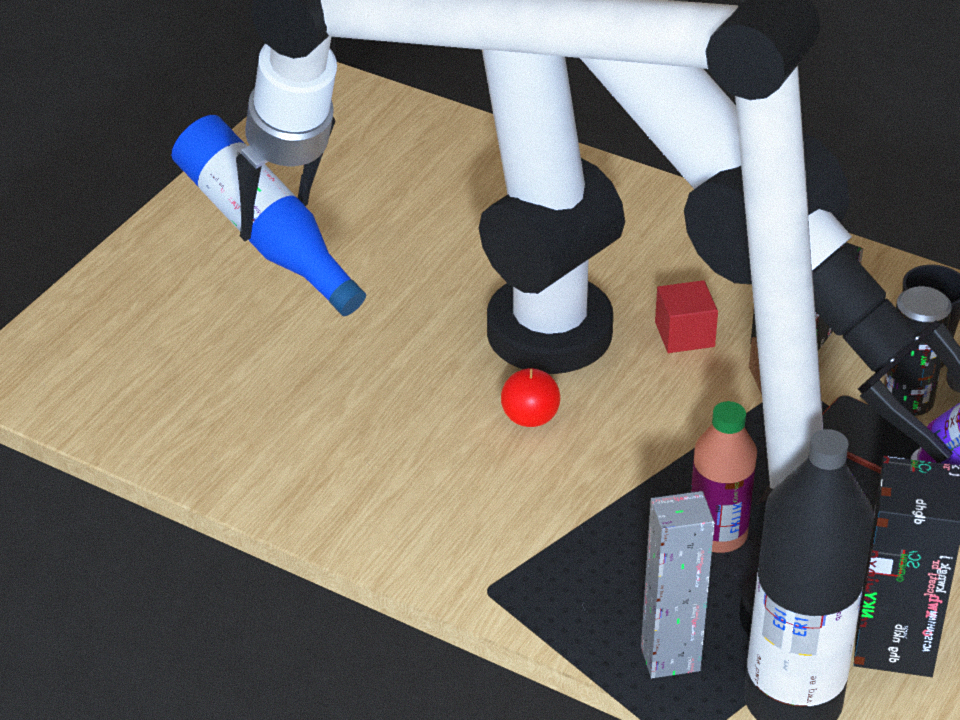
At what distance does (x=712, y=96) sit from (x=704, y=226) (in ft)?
0.38

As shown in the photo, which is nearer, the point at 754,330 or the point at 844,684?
the point at 844,684

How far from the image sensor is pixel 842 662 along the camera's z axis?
6.087ft

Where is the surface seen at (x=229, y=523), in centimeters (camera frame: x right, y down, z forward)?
(-24.1, 15.7, 209.9)

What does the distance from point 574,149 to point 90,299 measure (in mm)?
572

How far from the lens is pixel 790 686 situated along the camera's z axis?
1860 mm

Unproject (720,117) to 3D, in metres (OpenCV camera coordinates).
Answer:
(0.213, -0.215, 1.932)

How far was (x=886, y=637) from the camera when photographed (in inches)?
75.82

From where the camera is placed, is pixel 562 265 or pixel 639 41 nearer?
pixel 639 41

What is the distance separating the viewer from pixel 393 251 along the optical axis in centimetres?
241.4

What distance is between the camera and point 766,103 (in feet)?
5.36

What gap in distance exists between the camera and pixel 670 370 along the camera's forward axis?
2.26 m

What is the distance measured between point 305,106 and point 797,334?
0.45m

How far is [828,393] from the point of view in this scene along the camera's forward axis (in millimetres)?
2235

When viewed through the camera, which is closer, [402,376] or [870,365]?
[870,365]

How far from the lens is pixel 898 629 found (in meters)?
1.92

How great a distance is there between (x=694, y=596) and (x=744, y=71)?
1.644 feet

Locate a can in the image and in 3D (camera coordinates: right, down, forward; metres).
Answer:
(921, 363), at (0.436, 0.003, 2.155)
